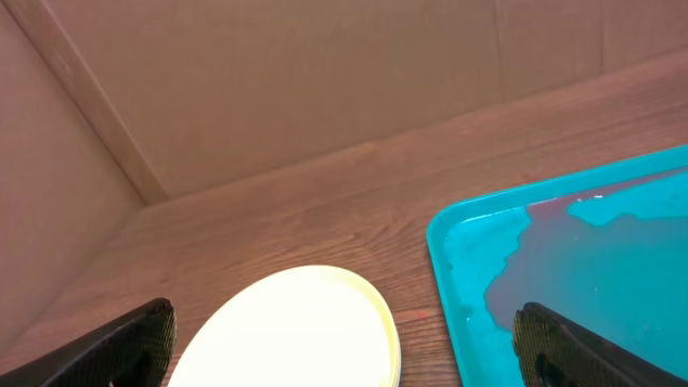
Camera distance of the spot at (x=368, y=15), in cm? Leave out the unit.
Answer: 52.5
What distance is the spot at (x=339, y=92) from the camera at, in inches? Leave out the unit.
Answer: 23.1
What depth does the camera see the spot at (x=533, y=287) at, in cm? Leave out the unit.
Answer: 26.9
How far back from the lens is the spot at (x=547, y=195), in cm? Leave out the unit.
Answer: 34.5
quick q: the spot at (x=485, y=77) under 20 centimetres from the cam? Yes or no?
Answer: No
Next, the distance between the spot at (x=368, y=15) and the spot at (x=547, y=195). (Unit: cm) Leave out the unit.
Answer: 36.2
